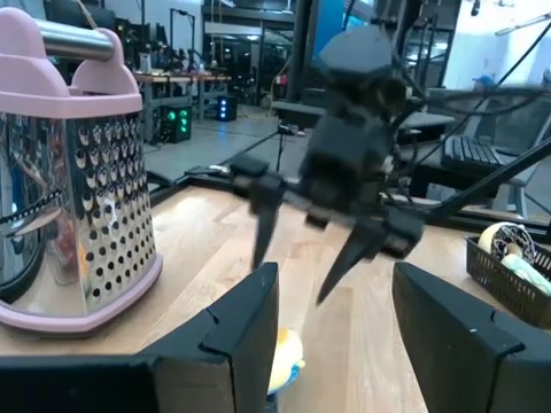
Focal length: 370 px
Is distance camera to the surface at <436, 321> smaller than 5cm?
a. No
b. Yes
a.
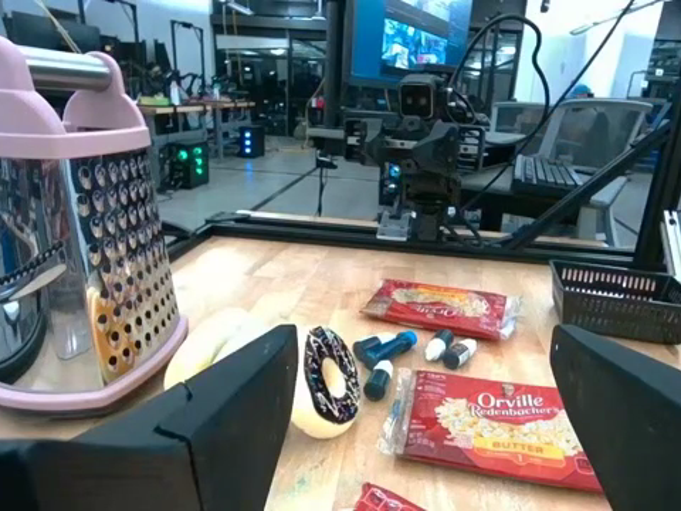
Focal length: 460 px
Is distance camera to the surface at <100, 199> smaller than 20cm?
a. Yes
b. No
b.
